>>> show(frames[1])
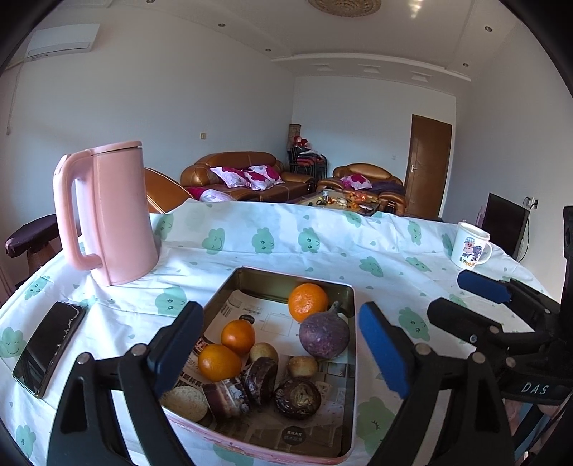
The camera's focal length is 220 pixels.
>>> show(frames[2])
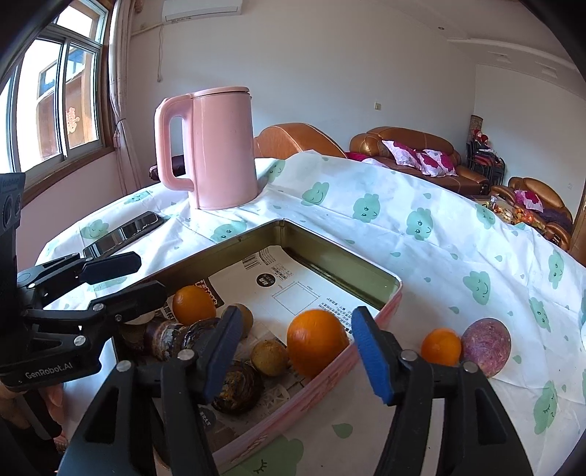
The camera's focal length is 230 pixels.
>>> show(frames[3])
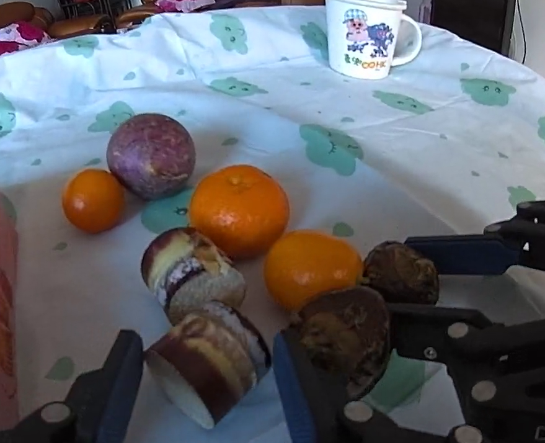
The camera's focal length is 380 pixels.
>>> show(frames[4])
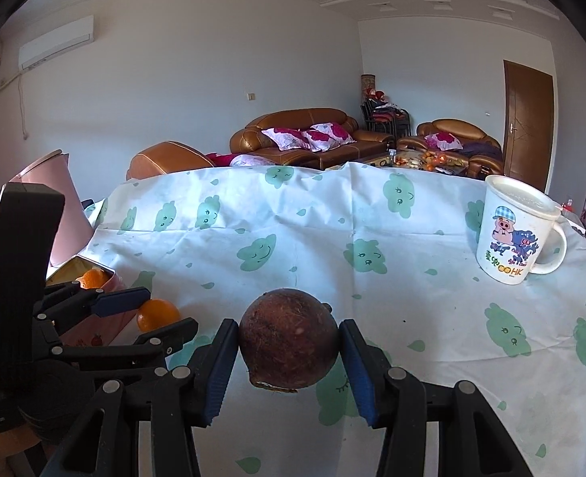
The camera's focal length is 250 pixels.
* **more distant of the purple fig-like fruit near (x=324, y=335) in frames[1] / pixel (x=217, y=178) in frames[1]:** Pixel (x=217, y=178) in frames[1]
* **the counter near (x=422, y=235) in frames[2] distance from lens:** 0.303 m
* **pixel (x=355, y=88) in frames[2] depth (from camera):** 2.084 m
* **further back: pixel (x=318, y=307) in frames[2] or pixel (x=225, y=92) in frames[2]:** Pixel (x=225, y=92) in frames[2]
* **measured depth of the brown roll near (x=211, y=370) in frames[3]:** 0.102 m
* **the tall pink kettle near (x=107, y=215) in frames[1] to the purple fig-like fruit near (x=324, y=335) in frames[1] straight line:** 0.319 m
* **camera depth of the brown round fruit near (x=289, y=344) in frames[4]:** 0.094 m
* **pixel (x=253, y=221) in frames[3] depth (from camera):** 0.167 m
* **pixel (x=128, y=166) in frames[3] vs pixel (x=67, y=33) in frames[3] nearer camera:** Pixel (x=128, y=166) in frames[3]
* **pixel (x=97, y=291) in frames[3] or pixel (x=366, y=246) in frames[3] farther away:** Pixel (x=366, y=246) in frames[3]
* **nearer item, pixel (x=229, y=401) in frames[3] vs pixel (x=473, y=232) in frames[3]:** Pixel (x=229, y=401) in frames[3]
